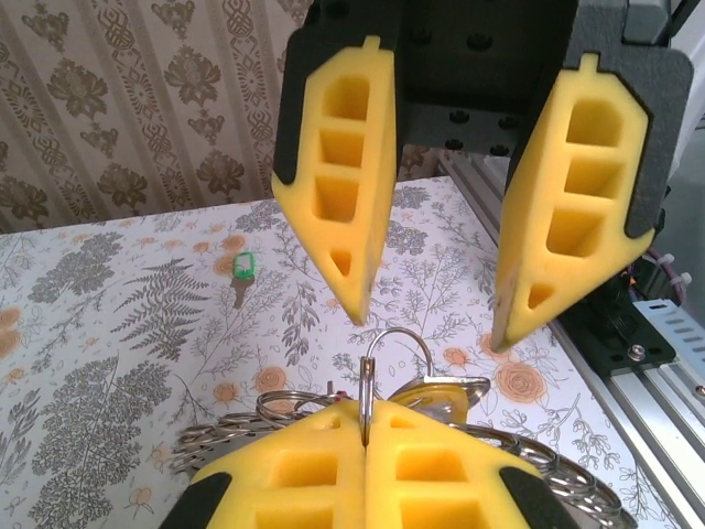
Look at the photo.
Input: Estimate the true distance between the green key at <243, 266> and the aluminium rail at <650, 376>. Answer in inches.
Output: 16.1
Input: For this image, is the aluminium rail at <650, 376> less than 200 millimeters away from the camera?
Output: no
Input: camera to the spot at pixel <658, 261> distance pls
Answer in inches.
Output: 17.5
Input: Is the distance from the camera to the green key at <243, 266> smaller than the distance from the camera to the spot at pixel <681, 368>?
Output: no
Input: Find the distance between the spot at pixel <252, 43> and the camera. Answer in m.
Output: 0.526
